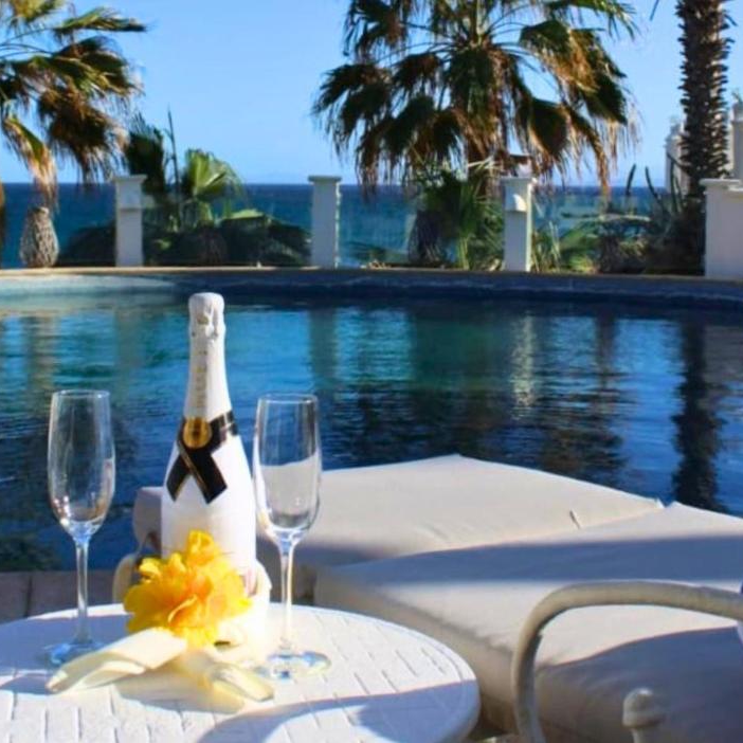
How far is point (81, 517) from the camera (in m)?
1.91
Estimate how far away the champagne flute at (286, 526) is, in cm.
189.7
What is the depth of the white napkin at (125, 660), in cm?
184.0
